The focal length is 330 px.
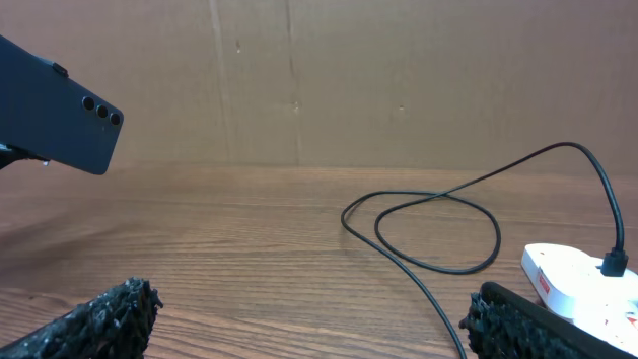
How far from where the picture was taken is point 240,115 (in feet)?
2.088

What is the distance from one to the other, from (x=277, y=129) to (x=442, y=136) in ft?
0.998

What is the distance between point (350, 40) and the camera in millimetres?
546

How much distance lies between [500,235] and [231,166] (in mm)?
489

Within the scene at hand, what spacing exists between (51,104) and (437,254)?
419mm

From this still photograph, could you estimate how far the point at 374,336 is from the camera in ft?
0.965

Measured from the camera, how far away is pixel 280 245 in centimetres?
42.1

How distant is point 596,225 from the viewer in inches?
16.53

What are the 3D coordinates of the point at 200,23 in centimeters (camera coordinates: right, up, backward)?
(-21.2, 27.8, -58.1)

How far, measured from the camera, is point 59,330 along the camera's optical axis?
0.063 meters

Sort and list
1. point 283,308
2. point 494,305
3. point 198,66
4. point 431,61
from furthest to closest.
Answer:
point 198,66
point 431,61
point 283,308
point 494,305

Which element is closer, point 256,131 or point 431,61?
point 431,61

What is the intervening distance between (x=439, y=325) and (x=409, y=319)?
0.089 ft

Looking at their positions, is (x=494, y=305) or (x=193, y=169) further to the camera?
(x=193, y=169)

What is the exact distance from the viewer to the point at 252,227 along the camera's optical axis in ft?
1.523

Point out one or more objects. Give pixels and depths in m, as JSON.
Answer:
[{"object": "cardboard wall", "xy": [351, 77], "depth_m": 0.570}, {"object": "socket", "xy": [579, 280], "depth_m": 0.281}]

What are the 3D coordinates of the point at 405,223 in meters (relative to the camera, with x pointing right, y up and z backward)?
(0.118, -0.060, -0.450)

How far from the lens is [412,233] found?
0.427 meters
